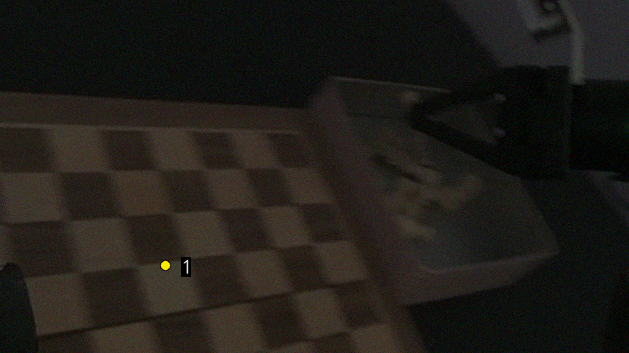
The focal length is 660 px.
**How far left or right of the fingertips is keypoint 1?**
About 8.5cm to the left.

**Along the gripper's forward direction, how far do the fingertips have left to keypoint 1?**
Keypoint 1: 20.1cm.

